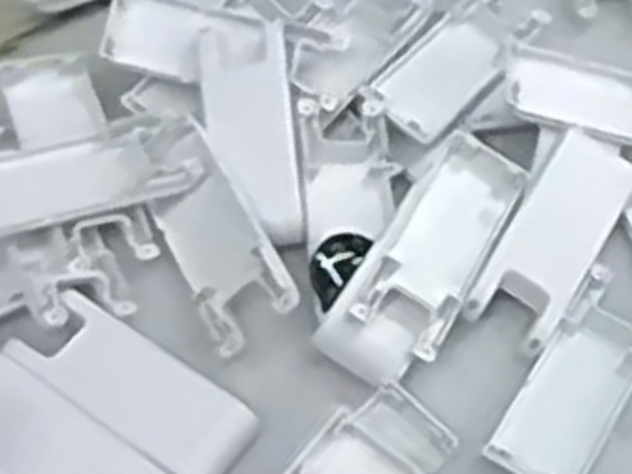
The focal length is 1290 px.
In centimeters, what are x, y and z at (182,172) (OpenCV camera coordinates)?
(-5.7, -2.7, 54.9)

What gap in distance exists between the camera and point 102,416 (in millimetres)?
488

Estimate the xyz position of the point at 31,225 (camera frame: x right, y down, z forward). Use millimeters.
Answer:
(-115, -5, 526)

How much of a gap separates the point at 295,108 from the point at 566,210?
0.125 meters

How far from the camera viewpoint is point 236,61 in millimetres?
569

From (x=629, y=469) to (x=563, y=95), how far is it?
0.592 feet

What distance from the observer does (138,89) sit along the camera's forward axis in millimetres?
575

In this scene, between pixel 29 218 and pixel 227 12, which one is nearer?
pixel 29 218

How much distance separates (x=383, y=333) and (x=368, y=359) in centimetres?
1.2

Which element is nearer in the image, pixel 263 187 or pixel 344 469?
pixel 344 469

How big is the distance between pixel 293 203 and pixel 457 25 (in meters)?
0.132

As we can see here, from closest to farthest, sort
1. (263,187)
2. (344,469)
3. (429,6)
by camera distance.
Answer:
(344,469), (263,187), (429,6)

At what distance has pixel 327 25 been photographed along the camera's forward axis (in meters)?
0.593

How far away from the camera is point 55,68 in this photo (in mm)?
567

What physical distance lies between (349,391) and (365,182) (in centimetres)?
9.6

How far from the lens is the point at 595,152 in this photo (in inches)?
21.99

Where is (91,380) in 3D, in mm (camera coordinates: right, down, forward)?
(-86, 55, 499)

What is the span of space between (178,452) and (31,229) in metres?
0.114

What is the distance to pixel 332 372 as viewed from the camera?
1.722 feet

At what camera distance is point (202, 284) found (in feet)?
1.736

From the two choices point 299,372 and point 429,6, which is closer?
point 299,372

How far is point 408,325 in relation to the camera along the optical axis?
0.516 meters

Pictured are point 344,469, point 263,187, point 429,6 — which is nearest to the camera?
point 344,469
